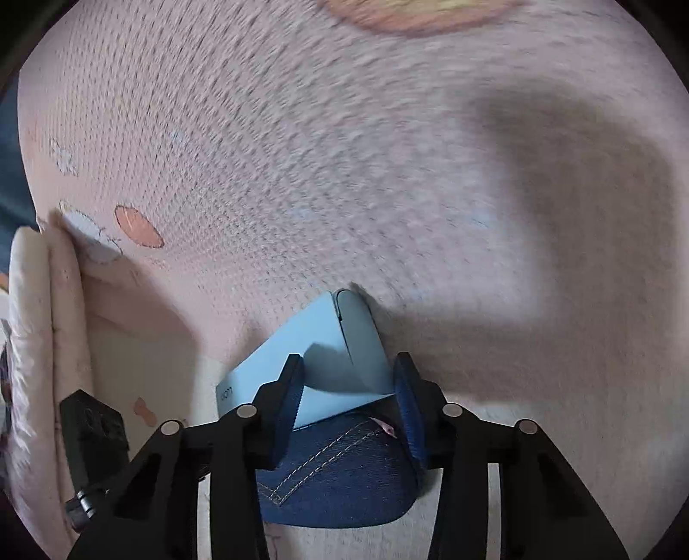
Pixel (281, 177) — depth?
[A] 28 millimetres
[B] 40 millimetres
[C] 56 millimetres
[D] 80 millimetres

D

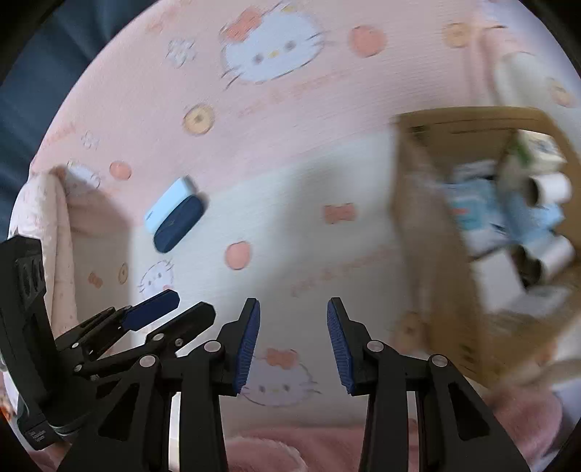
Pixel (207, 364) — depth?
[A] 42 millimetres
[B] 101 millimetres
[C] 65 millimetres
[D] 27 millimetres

C

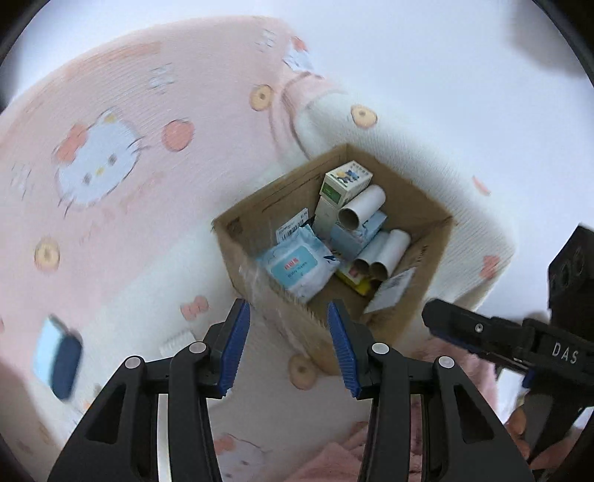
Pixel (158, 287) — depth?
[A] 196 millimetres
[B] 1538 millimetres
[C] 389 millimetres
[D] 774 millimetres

C

